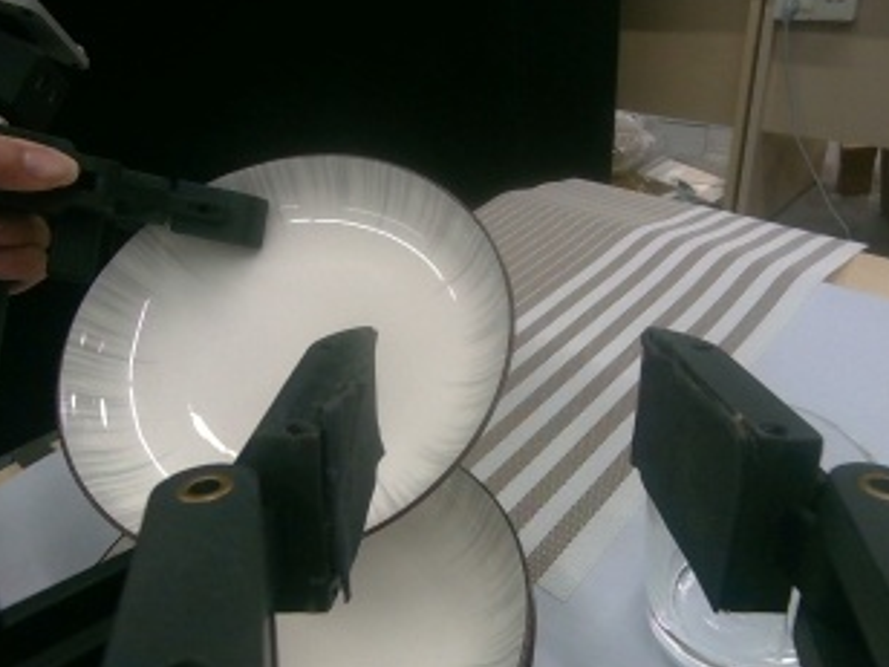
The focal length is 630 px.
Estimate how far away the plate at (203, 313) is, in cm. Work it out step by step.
Actual size ≈ 18.5 cm
Edge pixels: (67, 346), (508, 341)
Apparent size = √((508 - 67)² + (346 - 341)²) = 441 px
Depth = focal length · actual size / apparent size = 630 · 18.5 / 441 = 26.4 cm
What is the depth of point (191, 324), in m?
0.289
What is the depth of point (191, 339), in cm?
28.7
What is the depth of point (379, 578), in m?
0.272
